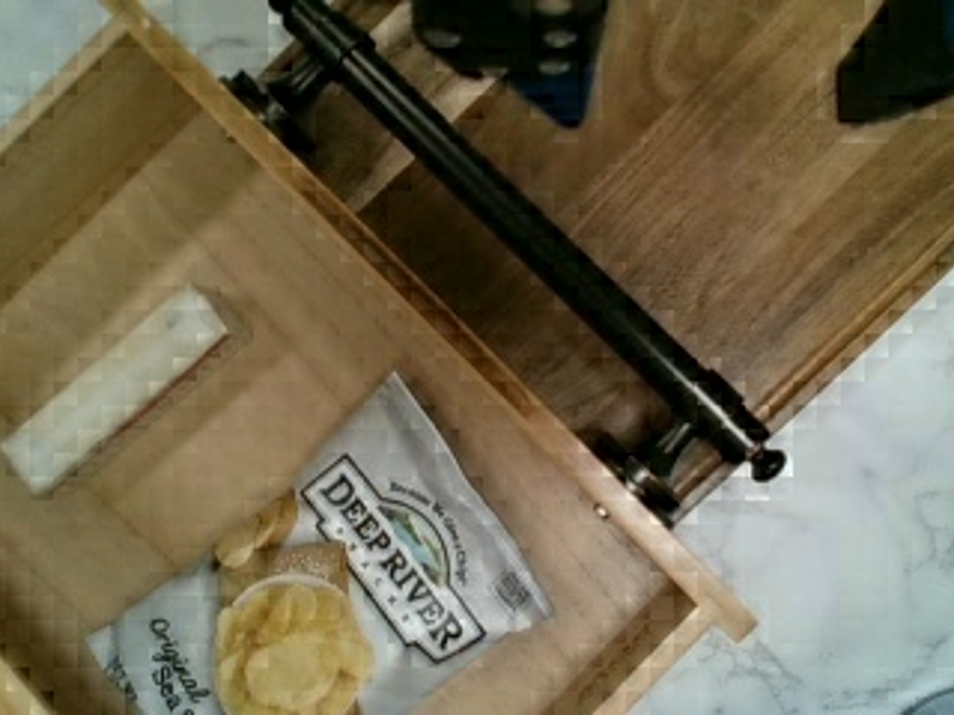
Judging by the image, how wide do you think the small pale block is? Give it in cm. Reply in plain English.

The width of the small pale block is 2.9 centimeters.

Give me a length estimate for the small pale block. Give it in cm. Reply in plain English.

The physical length of the small pale block comes to roughly 11.5 centimeters.

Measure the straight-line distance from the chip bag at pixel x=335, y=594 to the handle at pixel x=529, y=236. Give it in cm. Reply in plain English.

The handle lies at a distance from the chip bag of about 17.6 centimeters.

